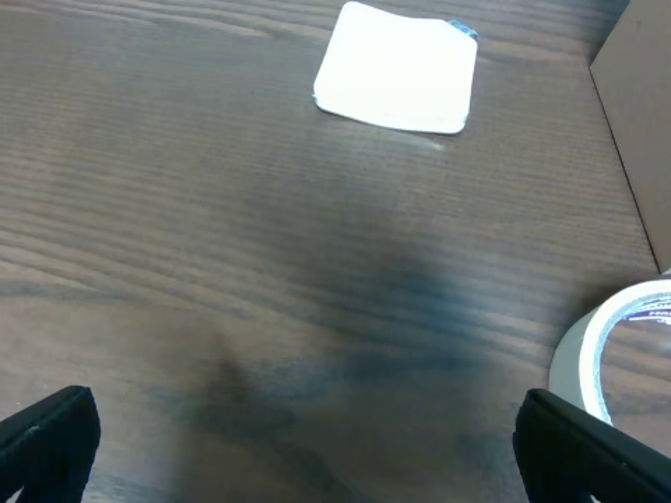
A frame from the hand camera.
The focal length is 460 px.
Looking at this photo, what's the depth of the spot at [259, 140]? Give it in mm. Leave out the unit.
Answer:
236
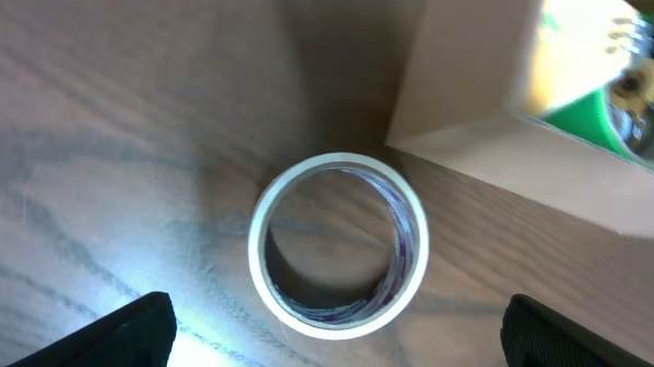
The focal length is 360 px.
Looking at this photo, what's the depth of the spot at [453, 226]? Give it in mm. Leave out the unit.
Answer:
214
